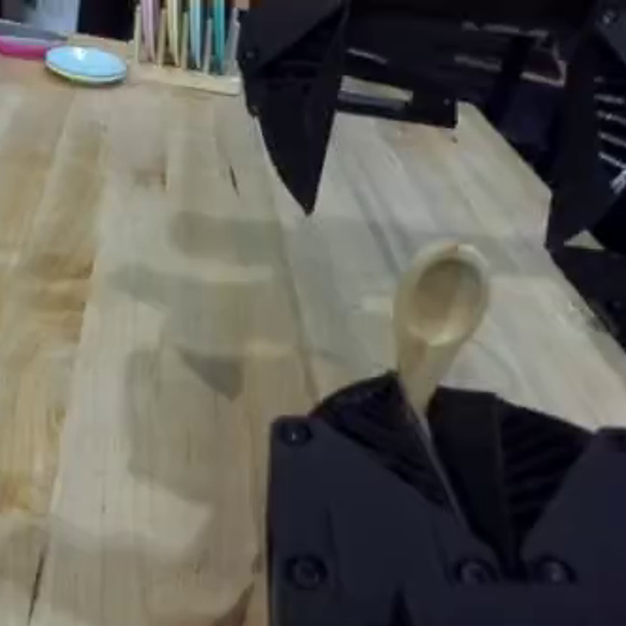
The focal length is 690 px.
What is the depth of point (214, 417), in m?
0.362
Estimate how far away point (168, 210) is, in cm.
52.8
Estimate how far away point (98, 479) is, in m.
0.316
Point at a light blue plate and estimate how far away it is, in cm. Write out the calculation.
Position in the image: (83, 63)
Edge pixels: (45, 57), (126, 68)
Apparent span = √((126 − 45)² + (68 − 57)²) = 82 px
Physical span ≈ 8.0 cm
Depth = focal length × physical span / apparent span = 690 × 8.0 / 82 = 67.3 cm
